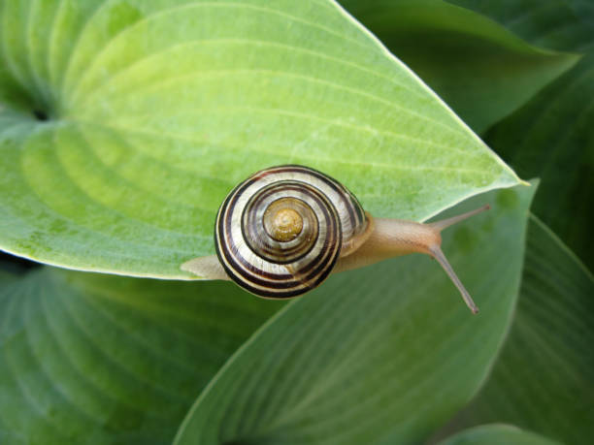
How wide is the snail shell, so I know how far to open the claw? Around 2.1 cm
